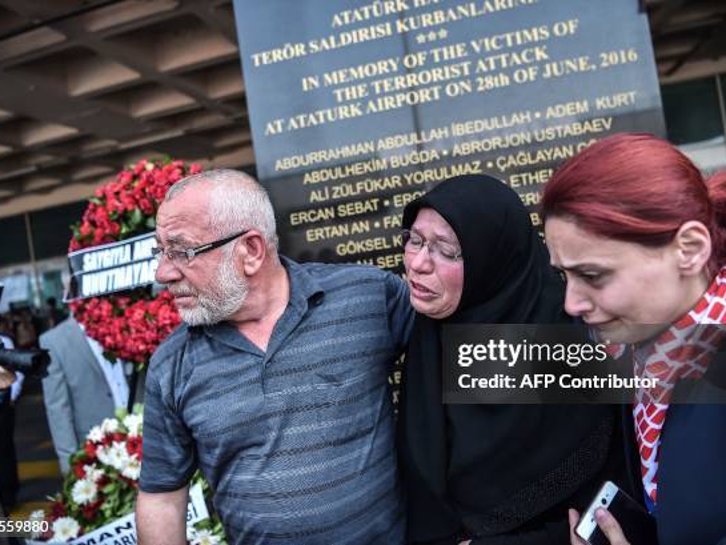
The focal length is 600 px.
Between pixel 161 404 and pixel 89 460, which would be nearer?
pixel 161 404

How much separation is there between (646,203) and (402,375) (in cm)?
76

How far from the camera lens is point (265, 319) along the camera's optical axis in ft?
5.17

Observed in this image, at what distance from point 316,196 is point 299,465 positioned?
148cm

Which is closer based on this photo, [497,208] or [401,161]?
[497,208]

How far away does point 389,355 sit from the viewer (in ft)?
5.28

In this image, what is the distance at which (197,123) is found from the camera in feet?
35.3

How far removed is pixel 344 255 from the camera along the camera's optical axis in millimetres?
2679

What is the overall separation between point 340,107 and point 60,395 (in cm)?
198

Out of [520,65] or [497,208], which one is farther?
[520,65]

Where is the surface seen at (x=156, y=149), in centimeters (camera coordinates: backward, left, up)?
(-1202, 415, 246)

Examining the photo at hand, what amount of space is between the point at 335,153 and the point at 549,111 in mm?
931

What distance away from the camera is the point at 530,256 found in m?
1.42

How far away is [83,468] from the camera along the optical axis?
2.16 m

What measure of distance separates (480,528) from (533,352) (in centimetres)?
43

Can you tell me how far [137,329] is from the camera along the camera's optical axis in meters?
2.23

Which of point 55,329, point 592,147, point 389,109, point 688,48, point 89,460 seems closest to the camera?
point 592,147

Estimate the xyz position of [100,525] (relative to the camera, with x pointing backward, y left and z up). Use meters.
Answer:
(-2.07, 0.91, -0.88)

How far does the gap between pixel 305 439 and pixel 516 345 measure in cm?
57

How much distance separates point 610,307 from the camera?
97cm

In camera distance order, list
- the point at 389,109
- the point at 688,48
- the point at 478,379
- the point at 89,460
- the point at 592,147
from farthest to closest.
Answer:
the point at 688,48, the point at 389,109, the point at 89,460, the point at 478,379, the point at 592,147

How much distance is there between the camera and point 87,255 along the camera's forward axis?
7.63ft

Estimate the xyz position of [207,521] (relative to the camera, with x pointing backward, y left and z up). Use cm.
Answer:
(-192, 50, -80)
